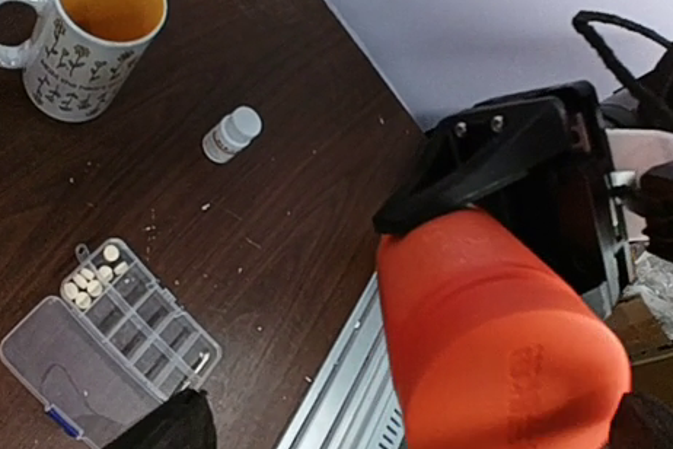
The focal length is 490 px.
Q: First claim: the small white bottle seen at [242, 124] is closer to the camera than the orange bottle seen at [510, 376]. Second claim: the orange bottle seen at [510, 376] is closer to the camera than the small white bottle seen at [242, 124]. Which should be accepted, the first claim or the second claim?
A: the second claim
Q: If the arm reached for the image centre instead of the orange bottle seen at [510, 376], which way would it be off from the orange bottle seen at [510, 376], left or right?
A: left
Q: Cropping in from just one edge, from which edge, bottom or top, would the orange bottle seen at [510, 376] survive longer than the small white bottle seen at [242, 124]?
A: top
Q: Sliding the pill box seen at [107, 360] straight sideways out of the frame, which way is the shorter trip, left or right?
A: left
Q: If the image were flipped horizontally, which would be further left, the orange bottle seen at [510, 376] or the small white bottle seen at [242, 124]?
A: the orange bottle
